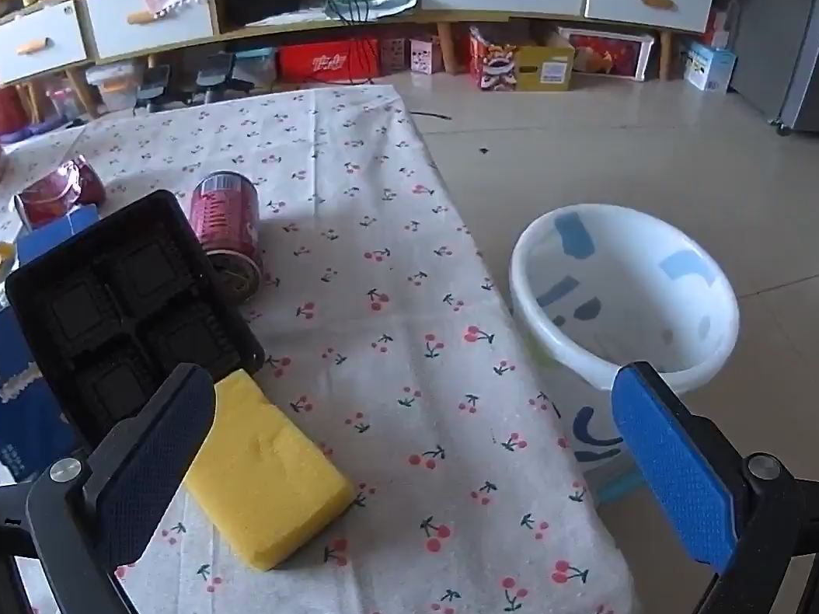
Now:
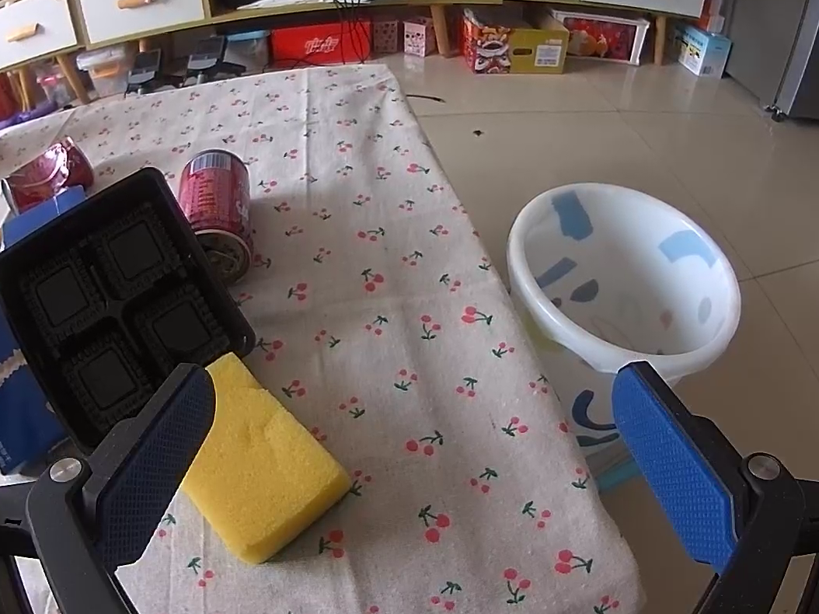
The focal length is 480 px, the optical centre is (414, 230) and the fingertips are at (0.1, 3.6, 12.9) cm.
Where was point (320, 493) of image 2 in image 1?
[326, 504]
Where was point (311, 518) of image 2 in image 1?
[317, 527]
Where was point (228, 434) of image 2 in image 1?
[238, 446]
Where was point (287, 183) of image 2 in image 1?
[296, 203]
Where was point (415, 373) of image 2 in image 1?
[418, 390]
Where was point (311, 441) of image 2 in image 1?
[318, 454]
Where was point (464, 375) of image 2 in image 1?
[466, 392]
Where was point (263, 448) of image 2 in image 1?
[272, 460]
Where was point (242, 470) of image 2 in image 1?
[251, 481]
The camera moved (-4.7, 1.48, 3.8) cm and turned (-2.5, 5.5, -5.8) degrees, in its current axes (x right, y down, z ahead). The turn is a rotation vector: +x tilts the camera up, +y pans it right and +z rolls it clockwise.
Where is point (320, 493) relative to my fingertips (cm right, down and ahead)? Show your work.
Match in image 1: (326, 504)
Lens distortion: too large to triangulate
Estimated depth: about 17.0 cm
Right of the camera: about -3.8 cm
Down from the camera: about 10.6 cm
Offset = (right, down, depth) - fingertips = (-3.8, 10.6, 17.0) - (0.1, 3.6, 12.9) = (-3.9, 7.0, 4.1) cm
If I closed now, would that point be between the fingertips? no
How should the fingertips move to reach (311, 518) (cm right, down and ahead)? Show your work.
Match in image 1: (317, 527)
Lens distortion: too large to triangulate
Estimated depth: about 16.7 cm
Right of the camera: about -4.2 cm
Down from the camera: about 11.7 cm
Offset = (right, down, depth) - fingertips = (-4.2, 11.7, 16.7) - (0.1, 3.6, 12.9) = (-4.3, 8.1, 3.8) cm
If I closed now, would that point be between the fingertips? no
